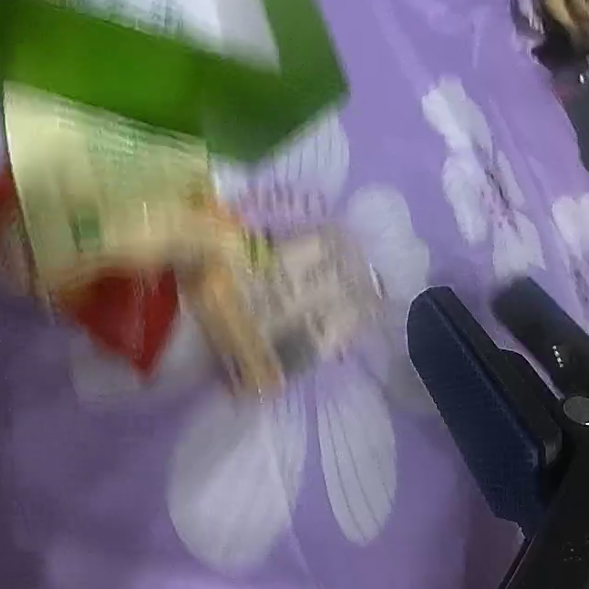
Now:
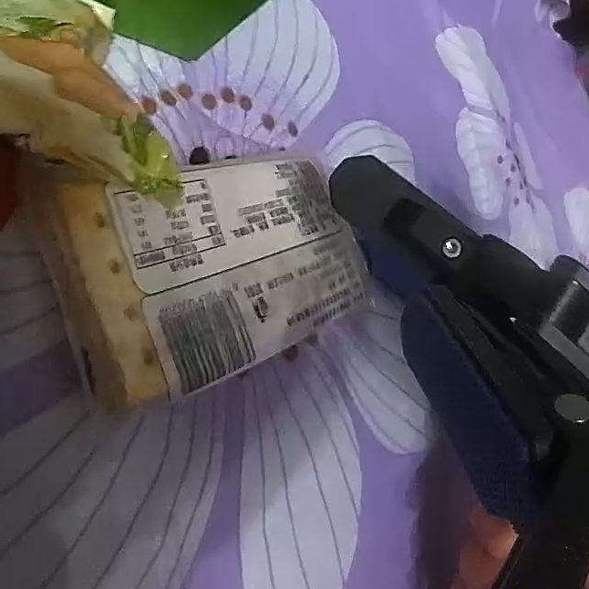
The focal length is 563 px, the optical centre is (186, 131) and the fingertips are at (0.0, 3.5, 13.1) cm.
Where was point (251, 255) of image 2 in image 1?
[311, 298]
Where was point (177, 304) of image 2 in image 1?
[278, 334]
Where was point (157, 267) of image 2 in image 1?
[264, 314]
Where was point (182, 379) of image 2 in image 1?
[284, 373]
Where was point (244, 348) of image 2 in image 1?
[314, 352]
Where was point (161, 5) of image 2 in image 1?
[231, 133]
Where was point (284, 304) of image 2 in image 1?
[333, 322]
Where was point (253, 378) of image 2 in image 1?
[320, 373]
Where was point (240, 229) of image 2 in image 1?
[303, 284]
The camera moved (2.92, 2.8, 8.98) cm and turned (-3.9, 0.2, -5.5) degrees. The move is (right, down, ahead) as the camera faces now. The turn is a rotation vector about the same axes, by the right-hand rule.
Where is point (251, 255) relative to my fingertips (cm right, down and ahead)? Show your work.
In image 1: (311, 298)
Lens distortion: too large to triangulate
Depth ≈ 14.4 cm
Right of the camera = (x - centre x) × depth / focal length = (251 - 186) × 14.4 / 563 = 1.7 cm
Down from the camera = (y - centre y) × depth / focal length = (255 - 131) × 14.4 / 563 = 3.2 cm
From the fingertips = (right, down, depth) - fingertips = (1.7, 3.2, 14.4) - (0.0, 3.5, 13.1) = (1.7, -0.3, 1.3) cm
If I closed now, would that point be between the fingertips? maybe
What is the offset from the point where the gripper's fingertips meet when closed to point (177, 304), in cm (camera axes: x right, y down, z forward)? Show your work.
In image 1: (278, 334)
Lens distortion: large, but it mostly cancels out here
Without the rotation = (278, 334) rotated by (3.9, -0.2, 5.5) degrees = (256, 299)
Parallax in x = 256 - 177 = 79 px
Pixels from centre = 256 - 186 = 70 px
Depth = (focal length × move right - pixels from centre × move ahead) / parallax = (563 × 2.92 - 70 × 8.98) / 79 = (1643.96 - 628.6) / 79 = 1015.36 / 79 = 12.9 cm
Right of the camera ≈ -0.2 cm
Down from the camera ≈ 4.1 cm
From the fingertips = (right, down, depth) - fingertips = (-0.2, 4.1, 12.9) - (0.0, 3.5, 13.1) = (-0.2, 0.6, -0.2) cm
If I closed now, would that point be between the fingertips? yes
